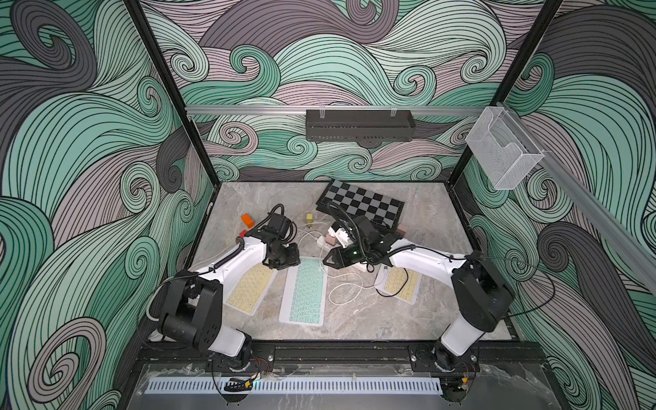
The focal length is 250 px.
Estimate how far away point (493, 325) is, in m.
0.450
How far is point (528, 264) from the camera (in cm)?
82.8
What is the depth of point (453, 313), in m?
0.841
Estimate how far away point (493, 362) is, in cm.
74.5
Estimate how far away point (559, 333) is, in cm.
71.7
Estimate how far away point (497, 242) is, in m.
0.967
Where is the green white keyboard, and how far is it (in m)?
(303, 302), 0.855 m
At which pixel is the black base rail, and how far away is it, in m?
(496, 354), 0.777 m
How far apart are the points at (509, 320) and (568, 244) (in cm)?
32.7
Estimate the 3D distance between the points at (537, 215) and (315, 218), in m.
0.779
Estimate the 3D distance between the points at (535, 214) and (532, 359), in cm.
44.7
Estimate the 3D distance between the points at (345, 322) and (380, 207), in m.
0.497
